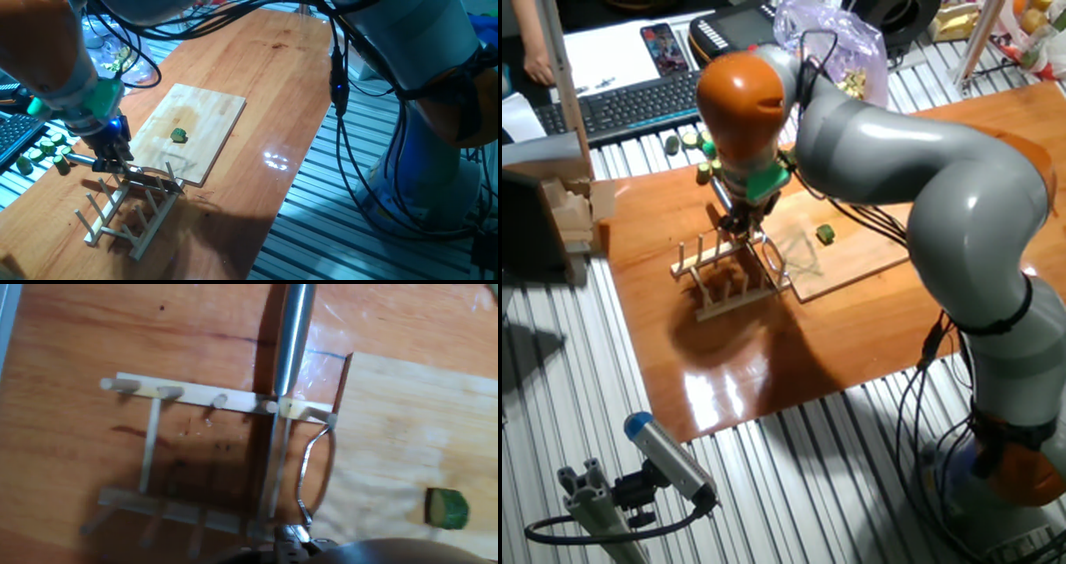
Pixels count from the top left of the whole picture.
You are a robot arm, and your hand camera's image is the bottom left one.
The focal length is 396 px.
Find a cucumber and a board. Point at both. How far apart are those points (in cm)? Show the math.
Cucumber: at (447, 507), depth ≈ 36.2 cm
Board: at (411, 434), depth ≈ 38.6 cm
Offset across the image ≈ 7.0 cm
Depth offset = 38.6 − 36.2 = 2.4 cm
Distance = √(offset across the image² + depth offset²) = √(7.0² + 2.4²) = 7.4 cm
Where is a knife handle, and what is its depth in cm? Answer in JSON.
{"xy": [295, 337], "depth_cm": 29.6}
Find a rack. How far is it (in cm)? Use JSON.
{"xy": [193, 395], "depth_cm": 38.7}
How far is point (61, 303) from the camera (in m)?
0.397
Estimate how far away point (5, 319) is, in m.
0.402
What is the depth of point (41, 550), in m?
0.427
